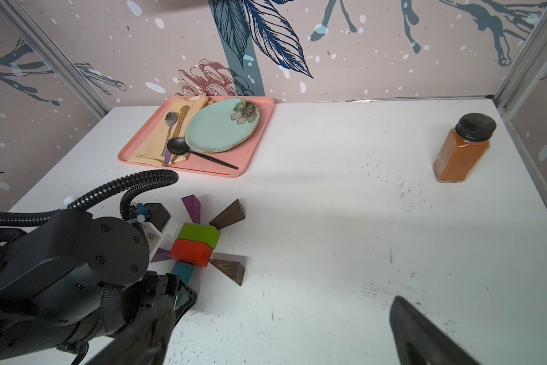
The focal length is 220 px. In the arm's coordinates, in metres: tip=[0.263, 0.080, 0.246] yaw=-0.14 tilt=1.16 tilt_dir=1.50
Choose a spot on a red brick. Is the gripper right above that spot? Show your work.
Red brick: at (189, 252)
Spot straight below the gripper: (311, 352)
Error right in the image ~ -0.188 m
Error up in the image ~ 0.122 m
Image right, in the arm's axes = (cos(yaw), sin(yaw)) = (cos(-0.14), sin(-0.14)) = (0.990, -0.140)
Image up, in the arm's axes = (-sin(yaw), cos(yaw)) = (0.140, 0.990)
Move = error right * image right + error up * image up = -0.188 * (0.990, -0.140) + 0.122 * (0.140, 0.990) = (-0.169, 0.147) m
Target = tip + move = (0.263, 0.080) + (-0.169, 0.147) = (0.094, 0.227) m
Length of the move = sqrt((-0.169)**2 + 0.147**2) = 0.224 m
Lined up (within 0.02 m)? 0.224 >= 0.02, so no
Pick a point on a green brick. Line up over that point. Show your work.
Green brick: at (199, 234)
Spot straight below the gripper: (311, 352)
Error right in the image ~ -0.178 m
Error up in the image ~ 0.152 m
Image right, in the arm's axes = (cos(yaw), sin(yaw)) = (cos(-0.14), sin(-0.14)) = (0.990, -0.140)
Image up, in the arm's axes = (-sin(yaw), cos(yaw)) = (0.140, 0.990)
Move = error right * image right + error up * image up = -0.178 * (0.990, -0.140) + 0.152 * (0.140, 0.990) = (-0.155, 0.175) m
Target = tip + move = (0.263, 0.080) + (-0.155, 0.175) = (0.108, 0.255) m
Length of the move = sqrt((-0.155)**2 + 0.175**2) = 0.234 m
Already lined up (within 0.02 m)? 0.234 >= 0.02, so no
